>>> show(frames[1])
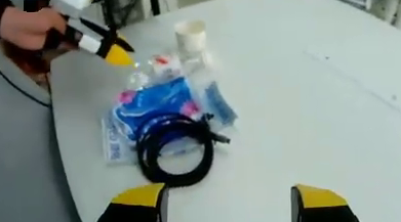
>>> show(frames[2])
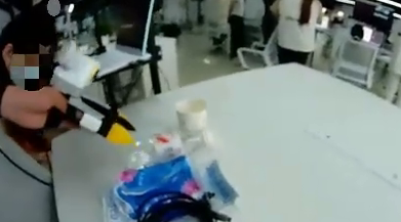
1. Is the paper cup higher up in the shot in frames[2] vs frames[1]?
no
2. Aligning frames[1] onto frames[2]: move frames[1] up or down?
down
